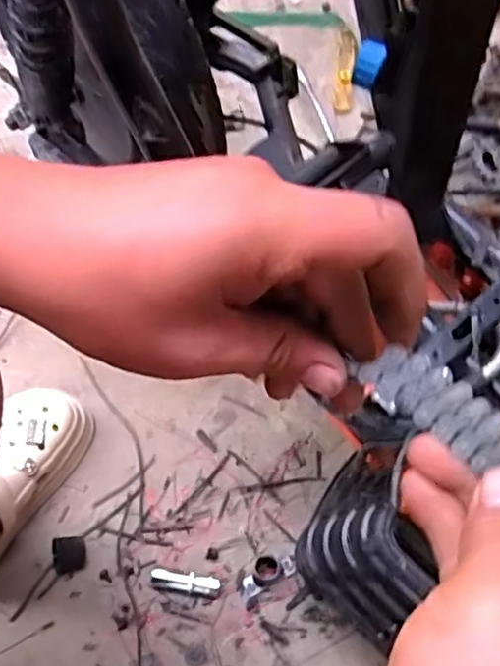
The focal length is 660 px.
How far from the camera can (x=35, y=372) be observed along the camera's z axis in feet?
2.77

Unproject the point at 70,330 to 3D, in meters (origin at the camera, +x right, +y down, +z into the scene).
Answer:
(-0.060, 0.000, 0.218)

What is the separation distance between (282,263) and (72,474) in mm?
675

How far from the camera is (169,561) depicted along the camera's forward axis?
2.455 feet

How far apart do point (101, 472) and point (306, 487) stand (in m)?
0.26

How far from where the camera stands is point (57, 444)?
0.76 meters

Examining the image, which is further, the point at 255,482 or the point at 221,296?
the point at 255,482

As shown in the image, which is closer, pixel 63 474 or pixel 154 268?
pixel 154 268

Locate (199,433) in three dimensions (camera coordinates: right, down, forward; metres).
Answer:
(-0.066, 0.133, 0.831)

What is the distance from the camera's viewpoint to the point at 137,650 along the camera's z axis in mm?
703

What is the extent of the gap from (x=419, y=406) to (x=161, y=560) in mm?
590

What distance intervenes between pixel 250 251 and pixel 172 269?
0.02m

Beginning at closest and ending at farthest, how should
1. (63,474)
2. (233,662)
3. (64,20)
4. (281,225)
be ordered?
(281,225) < (64,20) < (233,662) < (63,474)

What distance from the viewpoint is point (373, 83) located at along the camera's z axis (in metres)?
0.56

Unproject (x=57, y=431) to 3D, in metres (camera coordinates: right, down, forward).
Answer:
(-0.233, 0.121, 0.770)

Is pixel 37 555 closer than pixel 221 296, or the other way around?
pixel 221 296

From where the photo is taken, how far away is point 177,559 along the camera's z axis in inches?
29.47

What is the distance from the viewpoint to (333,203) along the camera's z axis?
210 millimetres

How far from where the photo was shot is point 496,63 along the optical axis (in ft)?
3.61

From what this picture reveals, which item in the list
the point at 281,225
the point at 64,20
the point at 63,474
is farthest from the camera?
the point at 63,474

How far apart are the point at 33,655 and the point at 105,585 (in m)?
0.11

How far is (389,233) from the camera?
0.21 metres

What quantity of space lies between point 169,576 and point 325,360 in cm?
57.3
